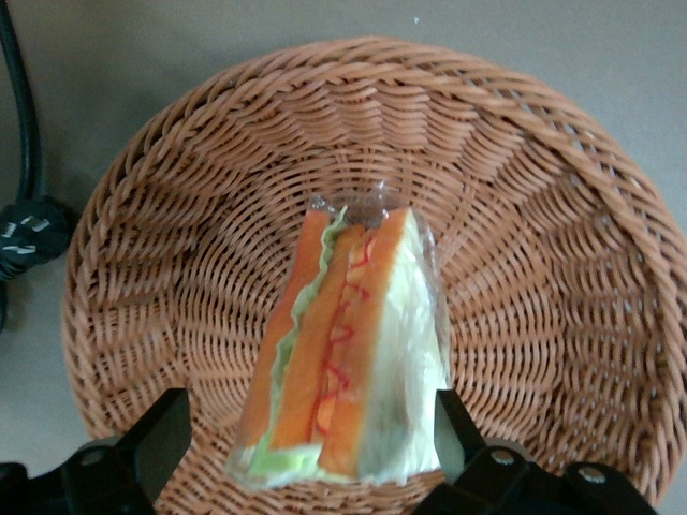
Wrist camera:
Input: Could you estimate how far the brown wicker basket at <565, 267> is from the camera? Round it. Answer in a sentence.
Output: The brown wicker basket at <565, 267> is at a depth of 0.20 metres.
